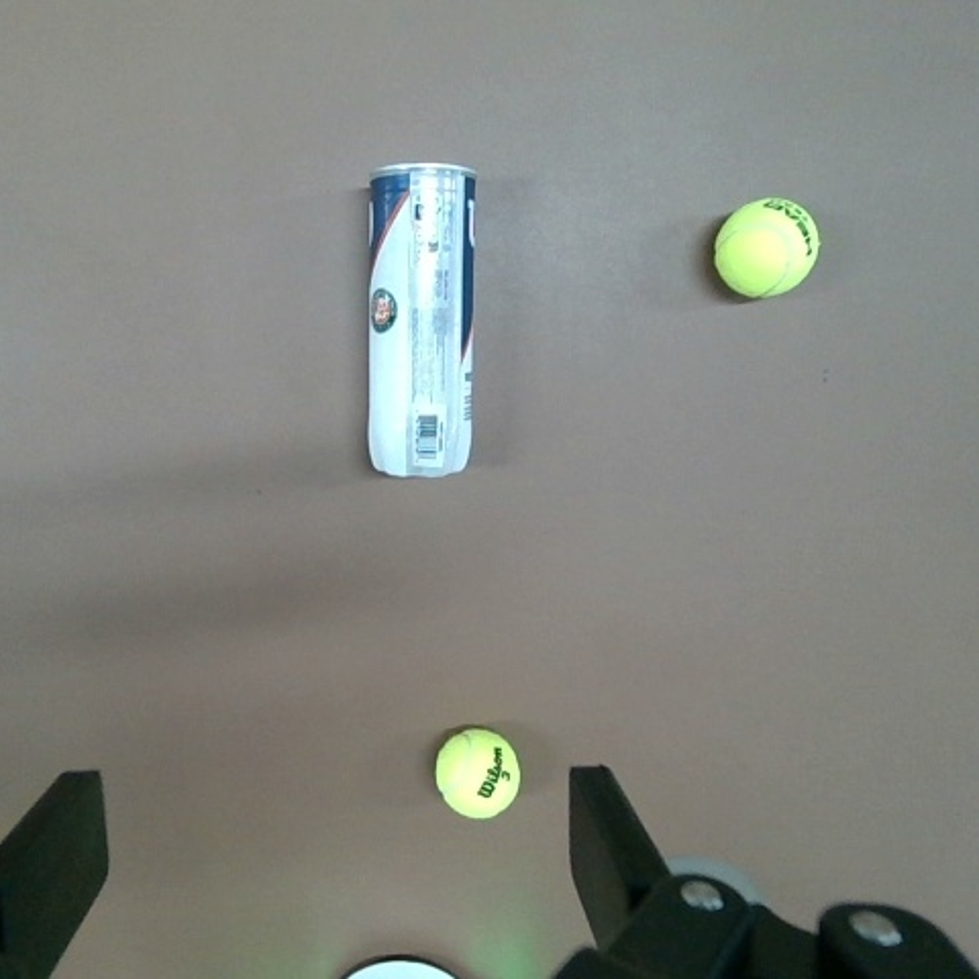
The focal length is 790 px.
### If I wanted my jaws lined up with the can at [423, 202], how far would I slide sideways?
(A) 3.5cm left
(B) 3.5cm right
B

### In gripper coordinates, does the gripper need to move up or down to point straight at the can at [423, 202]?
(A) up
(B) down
A

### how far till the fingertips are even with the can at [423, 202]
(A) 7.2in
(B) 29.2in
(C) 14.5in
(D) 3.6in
C

